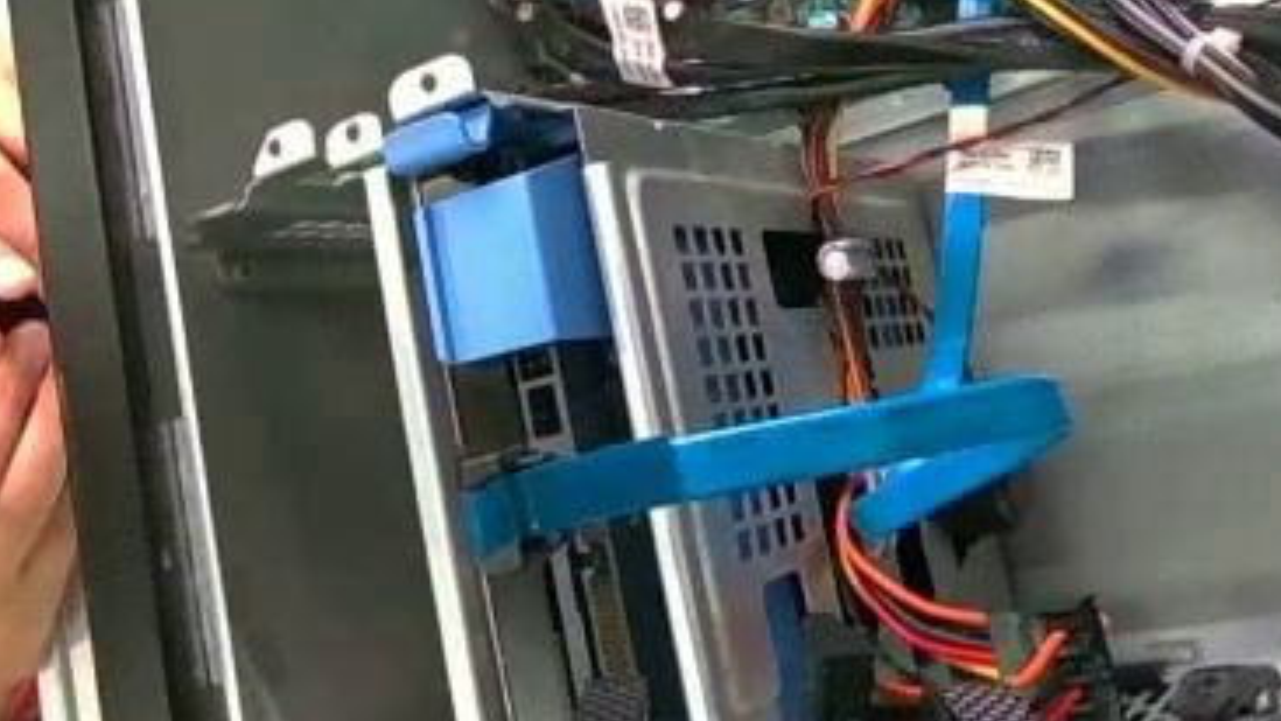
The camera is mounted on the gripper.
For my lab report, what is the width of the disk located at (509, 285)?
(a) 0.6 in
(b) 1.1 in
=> (b) 1.1 in
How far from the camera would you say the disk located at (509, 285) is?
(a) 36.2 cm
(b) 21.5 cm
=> (b) 21.5 cm
